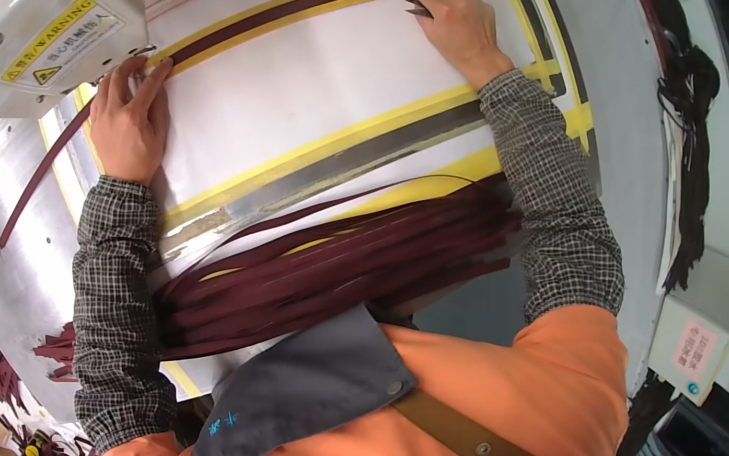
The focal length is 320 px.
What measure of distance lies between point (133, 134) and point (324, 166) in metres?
0.221

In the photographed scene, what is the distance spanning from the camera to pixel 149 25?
0.261 m

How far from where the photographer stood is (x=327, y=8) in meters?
0.312

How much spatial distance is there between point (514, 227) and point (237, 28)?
1.520 ft

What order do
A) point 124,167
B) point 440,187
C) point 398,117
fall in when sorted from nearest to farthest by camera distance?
1. point 124,167
2. point 398,117
3. point 440,187

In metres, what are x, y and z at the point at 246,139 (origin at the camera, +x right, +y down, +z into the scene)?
(-0.133, -0.102, 0.338)

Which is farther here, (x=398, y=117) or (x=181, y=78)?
(x=398, y=117)

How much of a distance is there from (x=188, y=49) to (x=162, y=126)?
0.096 metres

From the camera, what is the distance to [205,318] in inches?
13.70

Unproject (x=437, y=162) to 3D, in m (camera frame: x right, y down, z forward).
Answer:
(0.100, -0.088, 0.421)

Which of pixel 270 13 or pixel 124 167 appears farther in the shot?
pixel 270 13

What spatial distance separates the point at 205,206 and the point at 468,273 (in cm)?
37.8

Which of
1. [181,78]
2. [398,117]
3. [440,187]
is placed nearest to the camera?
[181,78]

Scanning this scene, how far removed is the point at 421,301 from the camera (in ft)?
1.494

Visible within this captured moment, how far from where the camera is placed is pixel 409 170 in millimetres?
407

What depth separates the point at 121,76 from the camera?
23.8cm

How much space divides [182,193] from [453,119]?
1.179 feet

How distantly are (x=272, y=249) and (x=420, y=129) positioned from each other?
240 millimetres

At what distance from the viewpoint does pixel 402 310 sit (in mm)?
445

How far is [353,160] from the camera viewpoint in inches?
15.00

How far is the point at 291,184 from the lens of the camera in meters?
0.368

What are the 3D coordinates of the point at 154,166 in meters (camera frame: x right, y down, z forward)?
(-0.233, -0.069, 0.297)
